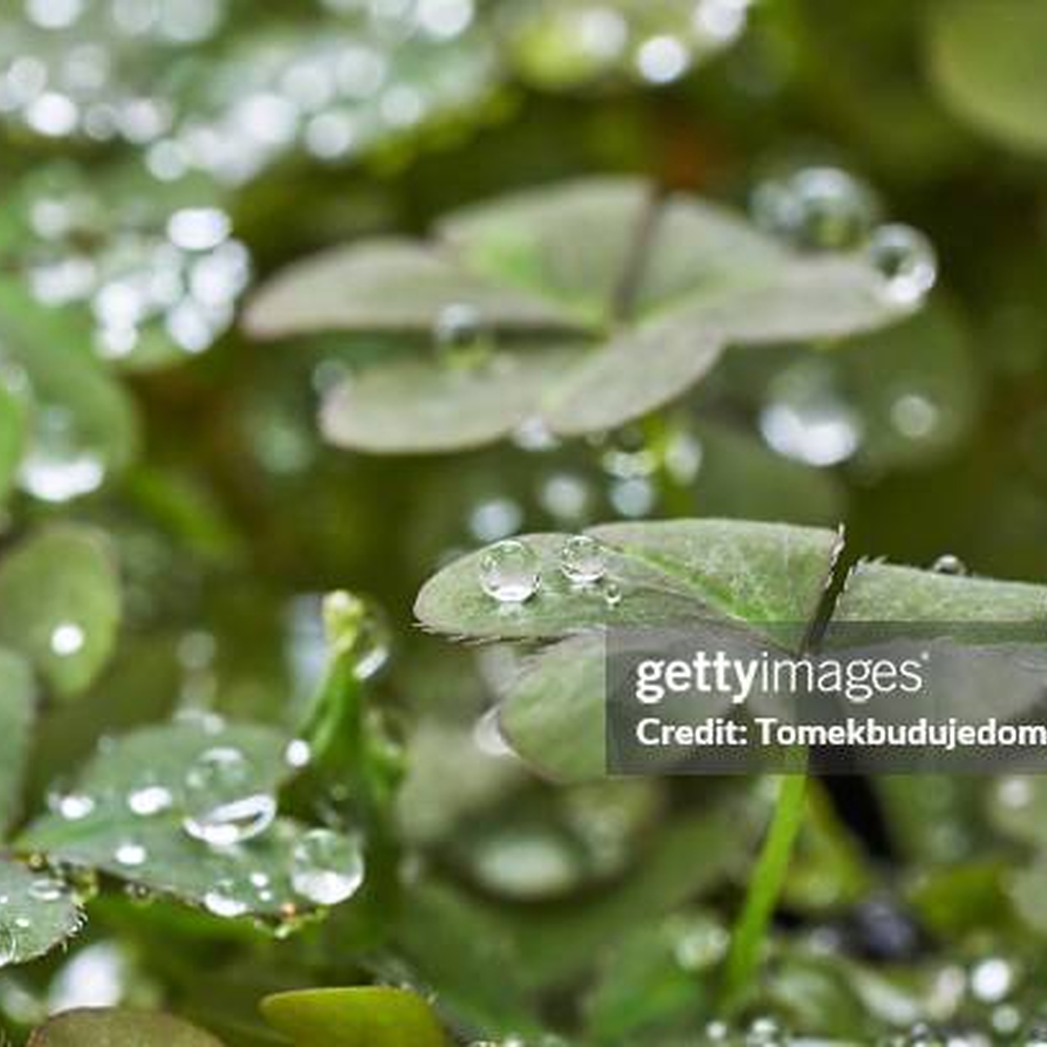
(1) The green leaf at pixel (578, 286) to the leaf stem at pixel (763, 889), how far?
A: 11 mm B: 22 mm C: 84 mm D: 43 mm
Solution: B
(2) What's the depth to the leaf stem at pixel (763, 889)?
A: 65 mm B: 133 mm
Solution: A
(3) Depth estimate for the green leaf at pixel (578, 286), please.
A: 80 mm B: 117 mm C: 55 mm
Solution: A
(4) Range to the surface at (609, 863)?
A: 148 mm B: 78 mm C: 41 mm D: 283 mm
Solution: B
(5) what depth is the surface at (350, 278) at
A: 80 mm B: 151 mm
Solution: A
